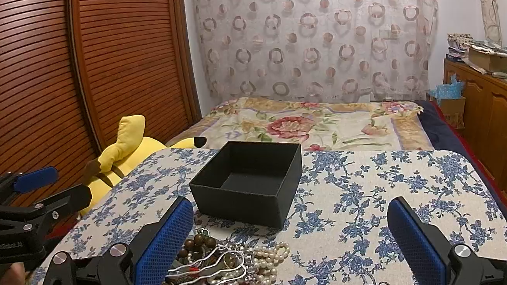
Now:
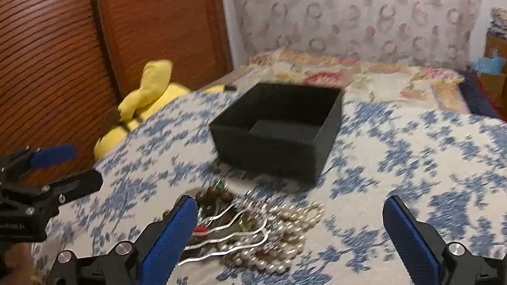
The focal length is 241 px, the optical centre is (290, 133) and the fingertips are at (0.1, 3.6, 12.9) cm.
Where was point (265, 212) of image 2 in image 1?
[243, 252]
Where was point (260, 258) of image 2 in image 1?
out of view
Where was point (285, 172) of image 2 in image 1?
[255, 220]
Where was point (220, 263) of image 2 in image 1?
out of view
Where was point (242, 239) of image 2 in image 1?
[227, 275]
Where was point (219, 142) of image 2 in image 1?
[198, 197]
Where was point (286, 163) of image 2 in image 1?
[255, 213]
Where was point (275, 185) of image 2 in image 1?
[249, 230]
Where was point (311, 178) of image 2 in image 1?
[277, 223]
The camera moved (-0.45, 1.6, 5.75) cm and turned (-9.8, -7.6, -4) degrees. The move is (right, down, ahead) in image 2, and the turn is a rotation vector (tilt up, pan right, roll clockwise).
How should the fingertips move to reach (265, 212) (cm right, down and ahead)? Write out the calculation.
Match in image 1: (243, 252)
Lens distortion: too large to triangulate
Estimated depth: about 21.6 cm
Right of the camera: about -2.3 cm
Down from the camera: about 7.4 cm
Offset = (right, down, depth) - fingertips = (-2.3, 7.4, 21.6) - (0.1, 3.6, 12.9) = (-2.4, 3.8, 8.7) cm
Between the fingers? no
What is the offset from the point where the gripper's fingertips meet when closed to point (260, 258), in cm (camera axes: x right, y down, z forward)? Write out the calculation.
Match in image 1: out of view, so can't triangulate
Estimated depth: about 18.1 cm
Right of the camera: about -2.5 cm
Down from the camera: about 10.5 cm
Offset = (right, down, depth) - fingertips = (-2.5, 10.5, 18.1) - (0.1, 3.6, 12.9) = (-2.6, 6.9, 5.2) cm
Between the fingers? no
